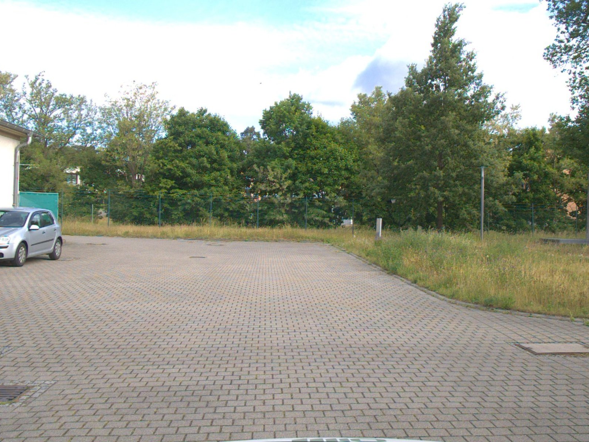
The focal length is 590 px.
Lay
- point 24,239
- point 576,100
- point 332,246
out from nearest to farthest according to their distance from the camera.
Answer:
point 24,239, point 576,100, point 332,246

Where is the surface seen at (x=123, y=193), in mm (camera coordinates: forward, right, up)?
(49361, -14072, 2178)

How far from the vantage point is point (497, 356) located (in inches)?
260

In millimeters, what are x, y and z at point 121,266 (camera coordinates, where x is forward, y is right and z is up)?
(15943, -4608, -1155)

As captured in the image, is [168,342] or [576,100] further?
[576,100]

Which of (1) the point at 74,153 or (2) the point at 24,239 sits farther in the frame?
(1) the point at 74,153

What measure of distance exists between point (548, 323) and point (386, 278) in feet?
18.8

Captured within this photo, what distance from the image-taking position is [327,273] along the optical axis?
14.9 metres

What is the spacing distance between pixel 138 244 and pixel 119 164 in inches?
974

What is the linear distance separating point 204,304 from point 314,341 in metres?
3.17

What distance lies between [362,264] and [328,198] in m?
31.7

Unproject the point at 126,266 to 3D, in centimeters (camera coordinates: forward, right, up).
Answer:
(1614, -454, -117)

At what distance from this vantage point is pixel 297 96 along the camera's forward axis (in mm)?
51156

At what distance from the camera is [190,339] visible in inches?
294

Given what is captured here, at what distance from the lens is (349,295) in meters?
11.1

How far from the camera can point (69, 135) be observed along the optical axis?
49342mm

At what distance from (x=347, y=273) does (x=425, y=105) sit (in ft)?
79.7

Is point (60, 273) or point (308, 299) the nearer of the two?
point (308, 299)

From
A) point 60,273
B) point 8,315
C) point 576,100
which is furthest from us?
point 576,100

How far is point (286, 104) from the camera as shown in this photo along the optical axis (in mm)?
50562

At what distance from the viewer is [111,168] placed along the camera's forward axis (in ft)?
172

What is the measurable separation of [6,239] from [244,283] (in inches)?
264

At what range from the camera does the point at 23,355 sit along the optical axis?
6.61 m
